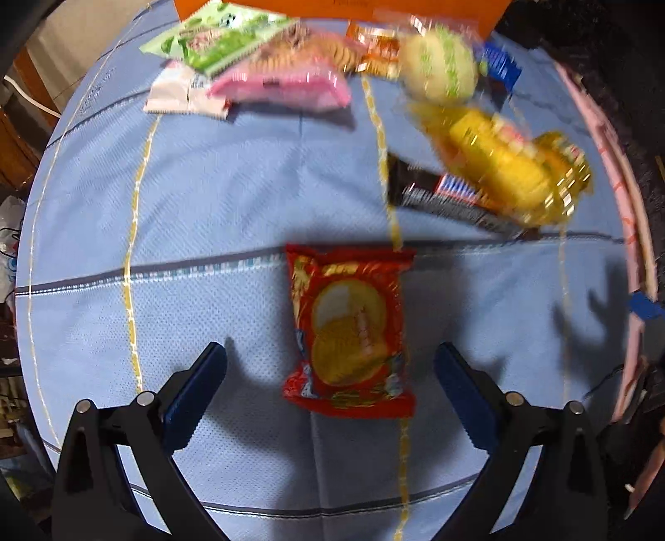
(1) Please tell me the depth of the blue checked cloth located at <208, 200> as seen from the camera. Measure in centimetres. Digits only.
Solution: 14.4
(2) The red snack packet located at <349, 329> closer than the point at <220, 227>? Return a boolean.
Solution: true
(3) Tell me how far into the scene the point at <389, 464> sits, measured from the camera. Measure in centimetres. Digits only.
Solution: 13.4
(4) Where along the depth axis is the point at <168, 321>, counting from the camera? Measure in centimetres. Digits only.
Solution: 13.3
(5) Could you check if the point at <402, 236> is closer to the camera than 10 cm? Return a boolean.
Solution: false
(6) At what distance from the camera does the point at <301, 385> appear? Measure in centimetres. Digits only.
Solution: 12.3
(7) How far do you reckon the red snack packet located at <349, 329> is from the blue checked cloth located at <208, 200>? Measure in centimetres. Digits only.
Solution: 11.5
